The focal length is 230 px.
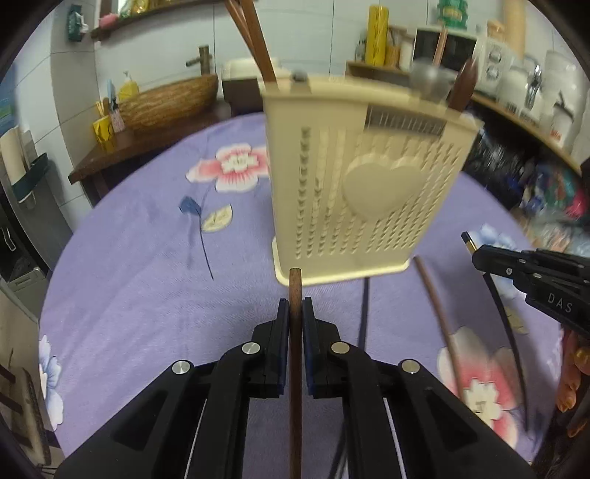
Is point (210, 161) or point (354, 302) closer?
point (354, 302)

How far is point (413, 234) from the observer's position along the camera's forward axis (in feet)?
0.56

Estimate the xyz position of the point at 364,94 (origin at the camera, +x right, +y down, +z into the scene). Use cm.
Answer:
(3.1, -6.9, 8.2)

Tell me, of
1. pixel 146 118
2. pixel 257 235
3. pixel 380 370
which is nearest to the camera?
pixel 380 370

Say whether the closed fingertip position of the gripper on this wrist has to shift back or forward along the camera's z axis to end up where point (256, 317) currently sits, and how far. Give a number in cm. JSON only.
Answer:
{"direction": "forward", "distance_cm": 4.2}

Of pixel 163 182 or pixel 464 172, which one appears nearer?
pixel 163 182

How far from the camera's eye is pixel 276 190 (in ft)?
0.40

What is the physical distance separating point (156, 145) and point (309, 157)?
65.4cm

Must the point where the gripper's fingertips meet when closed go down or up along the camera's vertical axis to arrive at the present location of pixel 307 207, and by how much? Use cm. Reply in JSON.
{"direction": "up", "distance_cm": 5.8}

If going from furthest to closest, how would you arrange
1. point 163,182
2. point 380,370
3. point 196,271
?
point 163,182, point 196,271, point 380,370

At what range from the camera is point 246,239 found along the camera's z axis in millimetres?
229

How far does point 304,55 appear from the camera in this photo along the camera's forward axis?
0.83 m

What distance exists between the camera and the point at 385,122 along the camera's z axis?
9.3cm

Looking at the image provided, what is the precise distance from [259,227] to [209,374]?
18.5 cm

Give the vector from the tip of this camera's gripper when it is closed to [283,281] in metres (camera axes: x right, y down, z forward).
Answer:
(-0.010, -0.005, 0.063)

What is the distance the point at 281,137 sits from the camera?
0.316 feet

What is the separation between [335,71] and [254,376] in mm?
1345

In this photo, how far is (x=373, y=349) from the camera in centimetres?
15.6

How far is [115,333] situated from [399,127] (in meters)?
0.26

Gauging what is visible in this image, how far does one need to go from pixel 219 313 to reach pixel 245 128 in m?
0.40

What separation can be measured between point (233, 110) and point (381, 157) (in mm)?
656

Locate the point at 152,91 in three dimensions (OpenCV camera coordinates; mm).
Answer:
(-415, -453, 441)

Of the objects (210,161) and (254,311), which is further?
(210,161)

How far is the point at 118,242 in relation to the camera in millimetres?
219

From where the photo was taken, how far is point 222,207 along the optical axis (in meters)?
0.26

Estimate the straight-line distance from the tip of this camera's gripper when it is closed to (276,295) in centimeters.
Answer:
5.9

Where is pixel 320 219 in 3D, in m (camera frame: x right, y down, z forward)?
(0.016, -0.018, 0.142)
